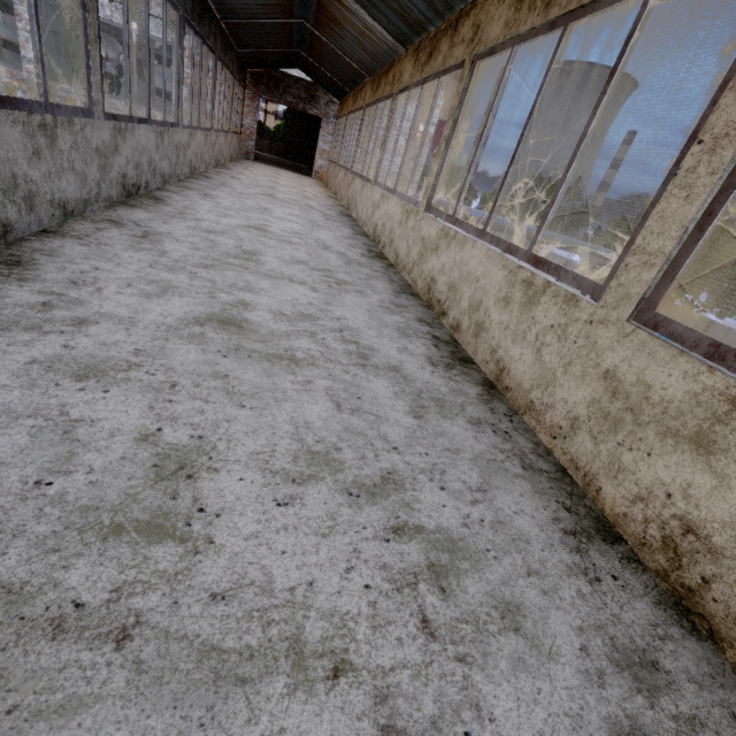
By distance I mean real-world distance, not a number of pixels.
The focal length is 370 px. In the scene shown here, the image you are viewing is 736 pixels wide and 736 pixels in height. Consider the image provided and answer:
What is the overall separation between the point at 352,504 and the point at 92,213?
4.01 meters

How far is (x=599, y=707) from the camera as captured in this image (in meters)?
1.03

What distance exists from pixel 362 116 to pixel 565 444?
390 inches

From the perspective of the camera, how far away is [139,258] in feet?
9.70

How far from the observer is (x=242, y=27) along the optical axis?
8.52 m

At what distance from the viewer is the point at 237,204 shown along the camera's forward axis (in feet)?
19.9

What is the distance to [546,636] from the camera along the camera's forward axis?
1.17m

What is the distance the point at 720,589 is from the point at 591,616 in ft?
1.60

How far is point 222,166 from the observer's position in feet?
34.1

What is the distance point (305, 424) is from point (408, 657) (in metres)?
0.98

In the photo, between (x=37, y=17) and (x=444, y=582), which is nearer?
(x=444, y=582)

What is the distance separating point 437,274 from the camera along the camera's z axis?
385 cm

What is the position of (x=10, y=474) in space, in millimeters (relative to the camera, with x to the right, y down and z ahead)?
(-1122, 334, 1156)

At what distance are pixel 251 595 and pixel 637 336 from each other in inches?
74.8

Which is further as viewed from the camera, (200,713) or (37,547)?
(37,547)

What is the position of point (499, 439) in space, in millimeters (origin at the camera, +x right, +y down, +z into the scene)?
(742, 405, 2074)

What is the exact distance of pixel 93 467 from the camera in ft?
4.11

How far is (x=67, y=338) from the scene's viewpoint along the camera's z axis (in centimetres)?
182

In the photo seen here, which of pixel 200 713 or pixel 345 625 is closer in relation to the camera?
pixel 200 713

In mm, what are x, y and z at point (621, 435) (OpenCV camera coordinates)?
(1191, 316, 1729)

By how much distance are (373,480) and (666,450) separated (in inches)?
48.5

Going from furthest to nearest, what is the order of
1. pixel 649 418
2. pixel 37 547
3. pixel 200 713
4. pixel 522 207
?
1. pixel 522 207
2. pixel 649 418
3. pixel 37 547
4. pixel 200 713

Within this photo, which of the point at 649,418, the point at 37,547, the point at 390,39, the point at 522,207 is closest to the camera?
the point at 37,547
